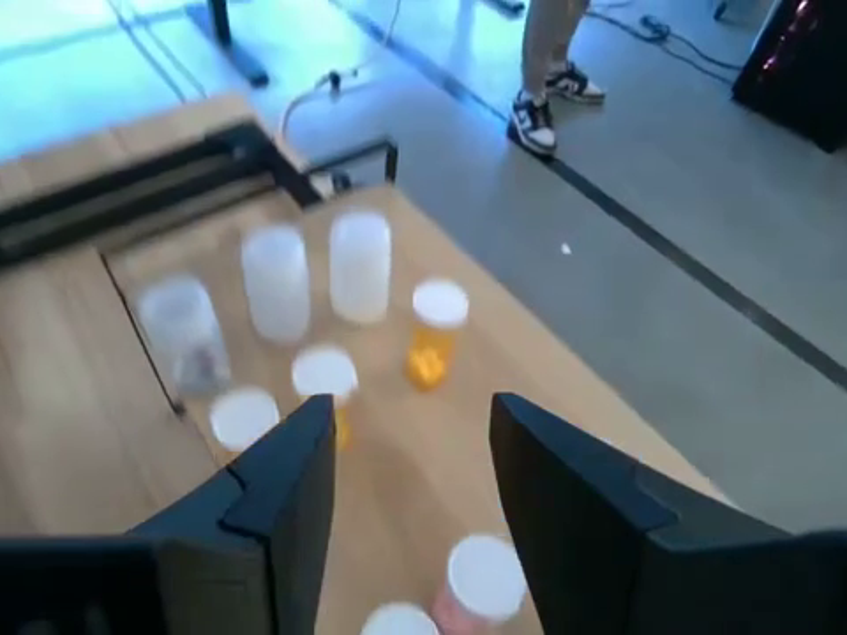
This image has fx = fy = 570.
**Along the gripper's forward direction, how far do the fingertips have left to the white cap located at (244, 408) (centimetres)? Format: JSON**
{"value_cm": 10.2}

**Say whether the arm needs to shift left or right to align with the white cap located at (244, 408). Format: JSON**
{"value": "left"}

